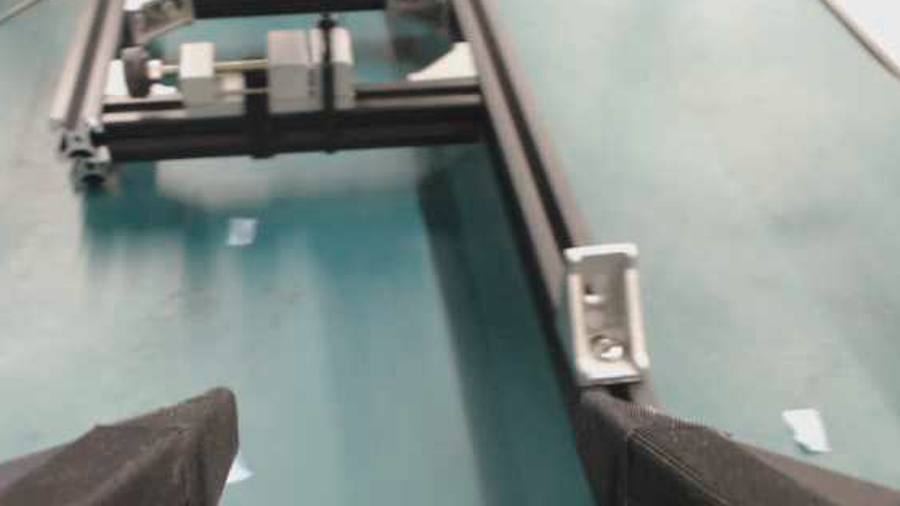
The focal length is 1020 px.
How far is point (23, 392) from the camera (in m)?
0.33
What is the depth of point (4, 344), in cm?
35.0
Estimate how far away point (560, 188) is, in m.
0.34
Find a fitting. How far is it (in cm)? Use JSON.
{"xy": [605, 314], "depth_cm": 27.5}
